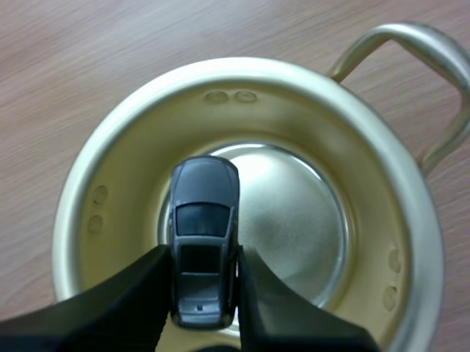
Taking its longest dimension, the small grey toy car at pixel (x=203, y=212) measures about 2.5 in.
The width across the small grey toy car at pixel (x=203, y=212) works out to 0.9 in.
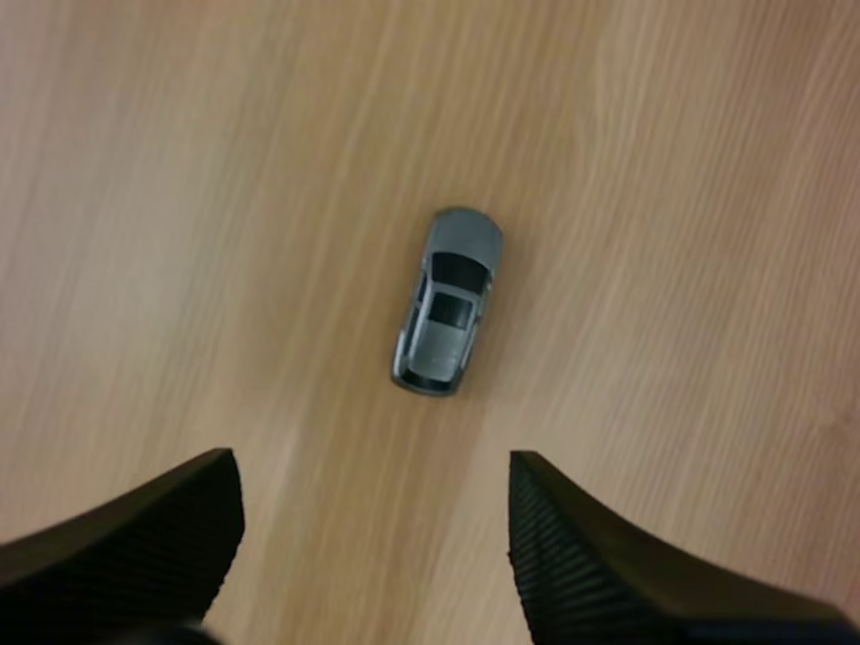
Taking its longest dimension, the small grey car at pixel (x=448, y=301) measures about 2.7 in.
The width across the small grey car at pixel (x=448, y=301) works out to 1.0 in.
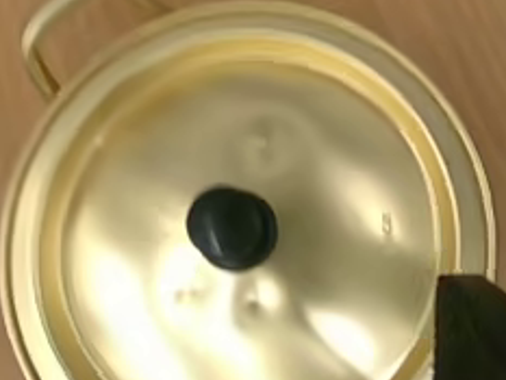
The width across the knob at pixel (x=233, y=226) works out to 1.2 in.
